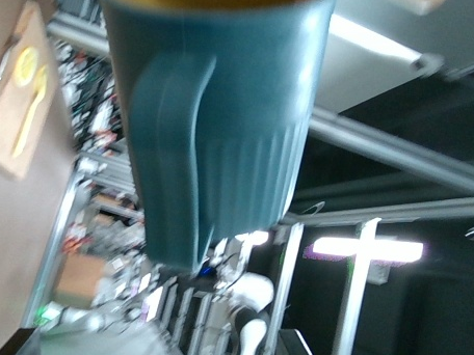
finger-to-cup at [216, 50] gap:
0.114 meters
Camera frame vertical offset sign from the tool axis for the handle at [169, 87]:
up
fingertip-to-handle at [169, 87] lateral offset:
right: 0.005 meters
